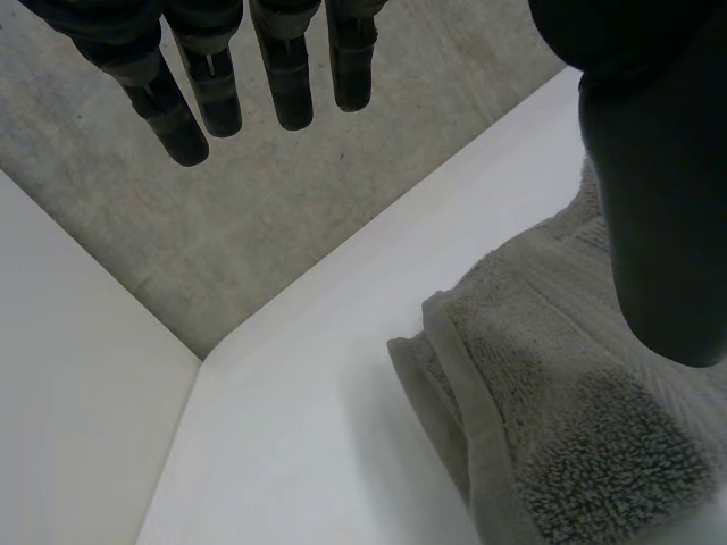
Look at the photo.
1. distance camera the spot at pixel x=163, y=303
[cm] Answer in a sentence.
It's 65.0cm away.
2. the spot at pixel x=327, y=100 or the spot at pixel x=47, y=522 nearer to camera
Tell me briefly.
Should be the spot at pixel x=47, y=522.
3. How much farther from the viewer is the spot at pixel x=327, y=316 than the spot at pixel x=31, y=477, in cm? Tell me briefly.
13.0cm behind.
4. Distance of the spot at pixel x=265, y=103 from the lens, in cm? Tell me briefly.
59.8cm or so.
